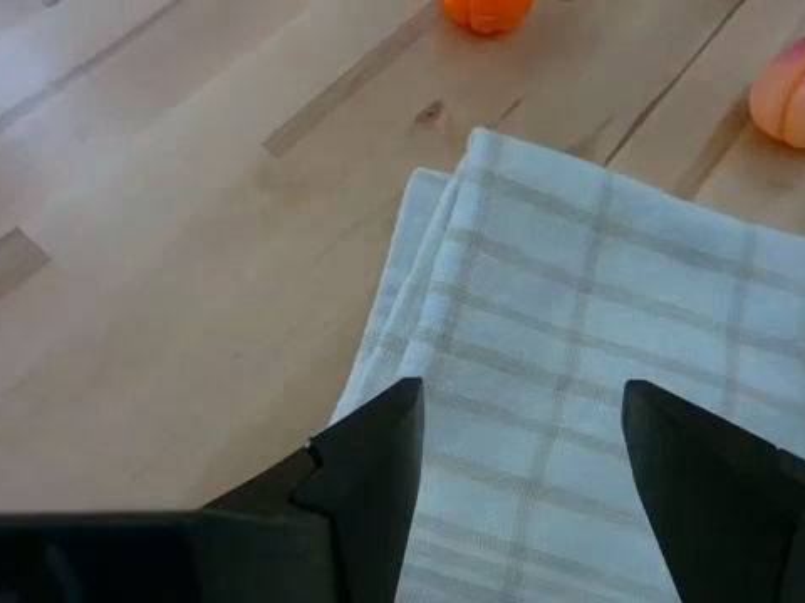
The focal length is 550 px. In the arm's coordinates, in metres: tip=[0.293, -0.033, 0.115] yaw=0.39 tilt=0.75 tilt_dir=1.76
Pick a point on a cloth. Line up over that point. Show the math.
Cloth: pixel (574, 283)
Where the gripper would land: (461, 453)
Gap right in the picture: about 0.043 m
Gap up in the picture: about 0.065 m
Picture right, in the arm's axes = (cos(yaw), sin(yaw)) = (cos(0.39), sin(0.39)) = (0.925, 0.380)
Picture up, in the arm's axes = (-sin(yaw), cos(yaw)) = (-0.380, 0.925)
Move = gap right * picture right + gap up * picture up = 0.043 * (0.925, 0.380) + 0.065 * (-0.380, 0.925) = (0.015, 0.076) m
Target = tip + move = (0.293, -0.033) + (0.015, 0.076) = (0.308, 0.043) m
Distance to move = sqrt(0.015^2 + 0.076^2) = 0.077 m
Lined up before the move (within 0.02 m)? 0.077 >= 0.02, so no
